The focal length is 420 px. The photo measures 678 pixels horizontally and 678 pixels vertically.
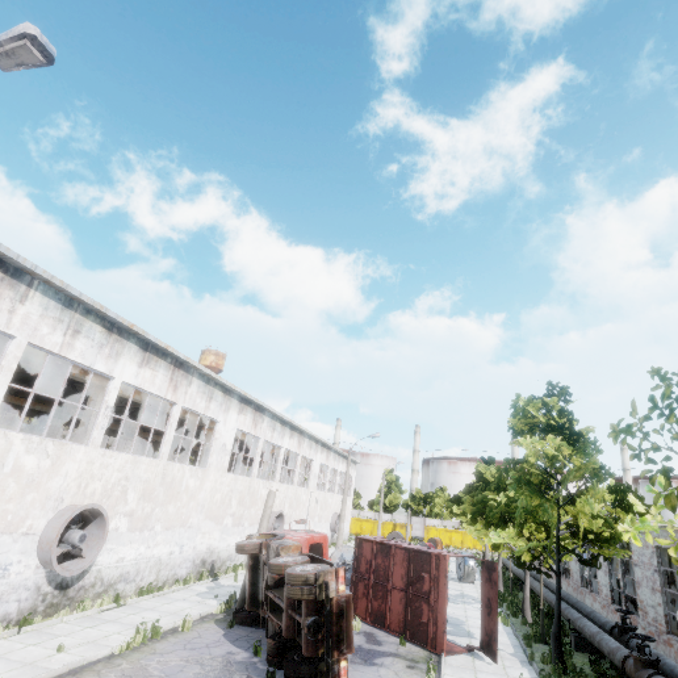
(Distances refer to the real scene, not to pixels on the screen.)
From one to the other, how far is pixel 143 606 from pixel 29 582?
181 inches

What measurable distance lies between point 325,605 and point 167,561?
40.9 feet

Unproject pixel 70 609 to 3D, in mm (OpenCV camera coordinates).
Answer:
(-9227, 9382, 15379)

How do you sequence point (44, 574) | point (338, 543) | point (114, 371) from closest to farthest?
point (44, 574) → point (114, 371) → point (338, 543)

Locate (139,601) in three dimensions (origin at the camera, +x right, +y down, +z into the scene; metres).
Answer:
(-7.90, 10.56, 17.62)

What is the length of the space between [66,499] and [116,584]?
4.77 metres

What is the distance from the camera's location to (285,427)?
109ft

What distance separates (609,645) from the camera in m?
13.0

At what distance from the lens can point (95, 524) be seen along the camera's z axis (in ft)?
52.3

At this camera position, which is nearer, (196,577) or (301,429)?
(196,577)

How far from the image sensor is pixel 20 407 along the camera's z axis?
1287 inches

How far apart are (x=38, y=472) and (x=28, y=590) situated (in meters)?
3.63

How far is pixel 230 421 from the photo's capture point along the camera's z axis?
25.3 metres

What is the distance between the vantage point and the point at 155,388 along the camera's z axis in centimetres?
1907

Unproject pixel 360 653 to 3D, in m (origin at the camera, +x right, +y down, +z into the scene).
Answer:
(0.78, 10.37, 13.90)

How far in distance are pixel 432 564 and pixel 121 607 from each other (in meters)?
11.8

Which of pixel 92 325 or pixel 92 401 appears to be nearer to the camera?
pixel 92 325

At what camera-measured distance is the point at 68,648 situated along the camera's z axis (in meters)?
12.2

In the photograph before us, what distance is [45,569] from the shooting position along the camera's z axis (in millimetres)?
14431

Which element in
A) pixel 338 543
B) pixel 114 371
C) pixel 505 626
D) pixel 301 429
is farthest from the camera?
pixel 301 429

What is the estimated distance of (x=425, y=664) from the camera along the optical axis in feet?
44.2

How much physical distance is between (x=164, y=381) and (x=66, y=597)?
8.35 metres
